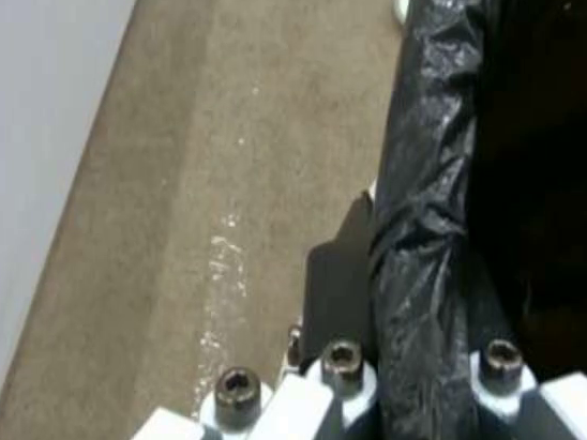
The distance between the lens and the spot at pixel x=443, y=63 is 11.5 centimeters.
The distance between the lens and the spot at pixel x=85, y=267 is 67.1 centimeters.
The distance between the lens and the black bag seen at x=436, y=173 is 10.5 centimeters.
